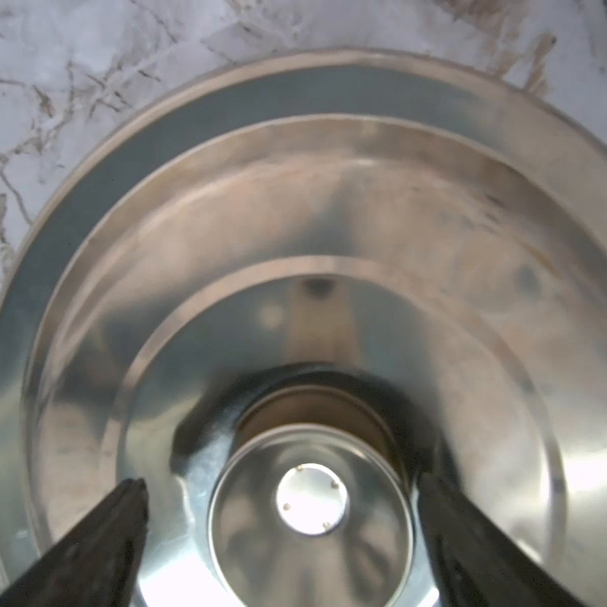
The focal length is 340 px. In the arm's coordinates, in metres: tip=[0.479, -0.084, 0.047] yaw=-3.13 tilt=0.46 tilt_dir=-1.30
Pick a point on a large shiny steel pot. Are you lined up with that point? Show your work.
Large shiny steel pot: at (254, 230)
Where the gripper would land: (288, 495)
Offset right in the picture ≈ -0.012 m
Offset up in the picture ≈ 0.070 m
Picture right, in the arm's axes = (cos(yaw), sin(yaw)) = (cos(-3.13), sin(-3.13)) = (-1.000, -0.012)
Picture up, in the arm's axes = (-sin(yaw), cos(yaw)) = (0.012, -1.000)
Move = offset right × picture right + offset up × picture up = -0.012 × (-1.000, -0.012) + 0.070 × (0.012, -1.000) = (0.013, -0.070) m
Goal = tip + move = (0.479, -0.084) + (0.013, -0.070) = (0.492, -0.154) m
Distance to move = √(0.013² + (-0.070)²) = 0.071 m
Lined up (within 0.02 m)? 0.071 ≥ 0.02, so no
